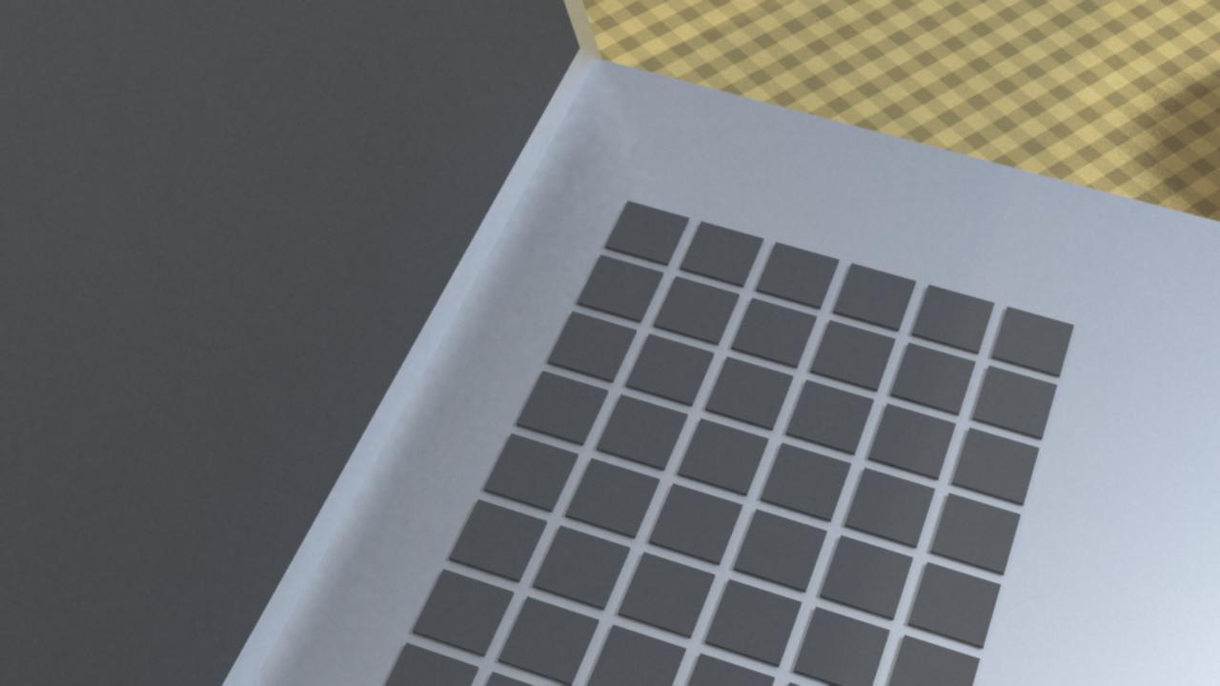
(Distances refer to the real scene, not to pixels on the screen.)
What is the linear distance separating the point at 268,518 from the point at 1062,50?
0.266 m

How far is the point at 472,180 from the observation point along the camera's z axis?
0.453 metres

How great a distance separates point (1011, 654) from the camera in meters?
0.397

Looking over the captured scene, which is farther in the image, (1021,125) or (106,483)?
(1021,125)

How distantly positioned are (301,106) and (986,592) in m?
0.173

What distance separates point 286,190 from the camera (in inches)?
15.22

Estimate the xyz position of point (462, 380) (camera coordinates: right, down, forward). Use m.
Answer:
(-0.033, 0.009, 0.440)

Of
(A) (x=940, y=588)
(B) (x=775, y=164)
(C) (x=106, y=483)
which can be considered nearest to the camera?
(C) (x=106, y=483)

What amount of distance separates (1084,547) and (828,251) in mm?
98

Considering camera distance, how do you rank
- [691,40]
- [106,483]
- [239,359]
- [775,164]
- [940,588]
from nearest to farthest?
1. [106,483]
2. [239,359]
3. [940,588]
4. [775,164]
5. [691,40]

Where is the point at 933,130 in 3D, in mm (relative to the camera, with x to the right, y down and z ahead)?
(85, -56, 511)

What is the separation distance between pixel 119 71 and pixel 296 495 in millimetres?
101

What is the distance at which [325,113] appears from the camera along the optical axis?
0.397 m

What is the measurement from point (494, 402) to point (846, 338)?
0.273 ft

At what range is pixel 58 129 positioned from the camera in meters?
0.326

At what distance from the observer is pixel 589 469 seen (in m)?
0.424

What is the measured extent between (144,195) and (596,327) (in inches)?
5.20

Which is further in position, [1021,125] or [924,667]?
[1021,125]

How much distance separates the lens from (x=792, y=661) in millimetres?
395

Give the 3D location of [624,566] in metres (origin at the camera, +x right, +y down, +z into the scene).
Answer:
(0.003, 0.047, 0.409)

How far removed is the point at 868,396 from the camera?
0.439m

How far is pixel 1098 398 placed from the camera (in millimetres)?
440
